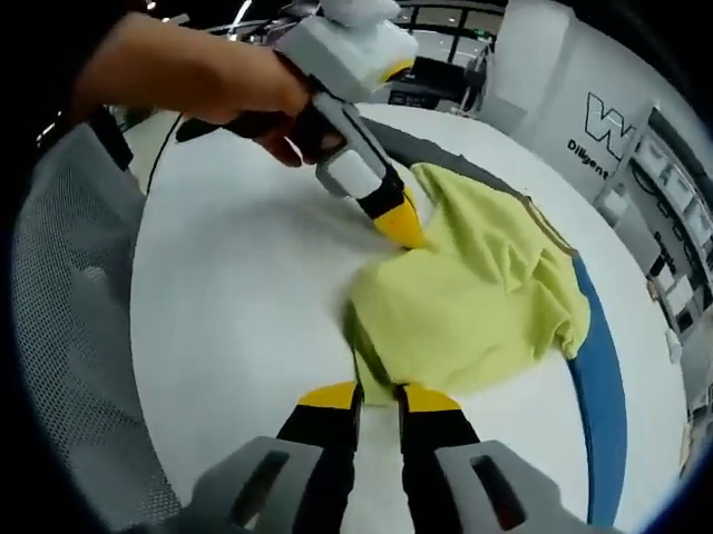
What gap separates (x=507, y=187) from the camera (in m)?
0.32

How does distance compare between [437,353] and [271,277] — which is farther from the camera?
[271,277]

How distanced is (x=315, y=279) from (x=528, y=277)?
184 mm

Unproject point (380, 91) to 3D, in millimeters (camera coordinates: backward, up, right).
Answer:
(-1607, 1671, 86)

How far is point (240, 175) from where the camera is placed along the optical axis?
22.2 cm

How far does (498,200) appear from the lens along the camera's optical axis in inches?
9.61

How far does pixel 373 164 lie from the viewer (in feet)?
0.42

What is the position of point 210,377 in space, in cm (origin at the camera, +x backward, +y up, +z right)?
(-10.4, -5.7, -9.2)

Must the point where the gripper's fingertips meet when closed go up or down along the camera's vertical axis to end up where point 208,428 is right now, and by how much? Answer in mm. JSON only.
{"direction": "down", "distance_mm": 27}

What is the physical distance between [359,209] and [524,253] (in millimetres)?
161

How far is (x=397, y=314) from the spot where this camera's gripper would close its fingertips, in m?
0.04

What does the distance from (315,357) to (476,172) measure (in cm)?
35.4

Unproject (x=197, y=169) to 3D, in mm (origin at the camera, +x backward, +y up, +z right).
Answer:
(-223, 145, -228)

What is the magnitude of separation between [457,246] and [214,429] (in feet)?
0.74

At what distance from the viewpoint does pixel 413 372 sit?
0.12 meters

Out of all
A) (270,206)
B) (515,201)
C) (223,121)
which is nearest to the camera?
(223,121)

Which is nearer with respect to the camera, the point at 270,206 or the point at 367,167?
the point at 367,167

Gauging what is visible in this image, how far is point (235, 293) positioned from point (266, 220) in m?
0.07

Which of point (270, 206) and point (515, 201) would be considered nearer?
point (270, 206)

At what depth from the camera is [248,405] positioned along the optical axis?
0.10 metres

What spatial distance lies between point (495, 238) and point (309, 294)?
0.558 ft

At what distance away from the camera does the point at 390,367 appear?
0.12m

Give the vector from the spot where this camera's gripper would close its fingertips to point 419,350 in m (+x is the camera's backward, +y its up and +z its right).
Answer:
(-0.003, 0.014, 0.017)

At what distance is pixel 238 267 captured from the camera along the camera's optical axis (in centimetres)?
15.2

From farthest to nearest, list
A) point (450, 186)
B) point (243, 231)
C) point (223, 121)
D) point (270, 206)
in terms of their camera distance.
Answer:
1. point (450, 186)
2. point (270, 206)
3. point (243, 231)
4. point (223, 121)

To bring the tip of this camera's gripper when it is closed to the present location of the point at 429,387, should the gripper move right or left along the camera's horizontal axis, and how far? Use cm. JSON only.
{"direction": "right", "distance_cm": 2.3}

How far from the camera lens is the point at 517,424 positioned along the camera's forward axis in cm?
11.7
